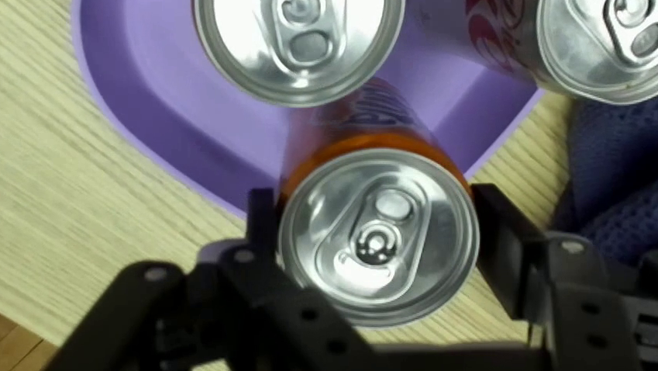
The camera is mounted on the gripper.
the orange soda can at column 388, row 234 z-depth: 6 inches
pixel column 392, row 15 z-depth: 6 inches
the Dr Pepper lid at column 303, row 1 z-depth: 6 inches
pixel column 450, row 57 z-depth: 10 inches
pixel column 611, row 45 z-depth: 6 inches
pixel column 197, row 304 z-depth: 5 inches
